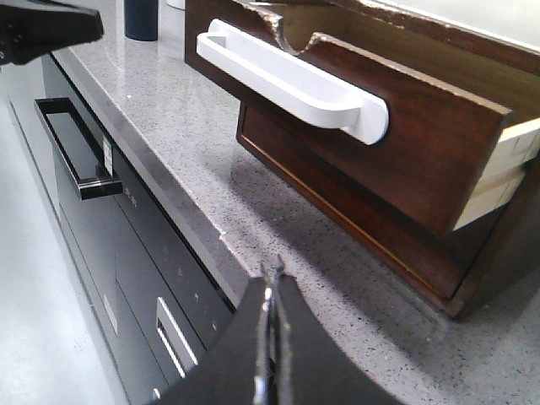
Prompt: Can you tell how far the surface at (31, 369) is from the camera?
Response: Approx. 110.0 centimeters

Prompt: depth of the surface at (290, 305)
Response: Approx. 9.4 centimeters

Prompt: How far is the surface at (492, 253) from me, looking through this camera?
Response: Approx. 30.1 centimeters

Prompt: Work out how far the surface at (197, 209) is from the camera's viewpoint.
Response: Approx. 42.5 centimeters

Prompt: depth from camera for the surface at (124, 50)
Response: Approx. 79.7 centimeters

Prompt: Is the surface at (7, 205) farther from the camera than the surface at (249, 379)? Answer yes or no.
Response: Yes

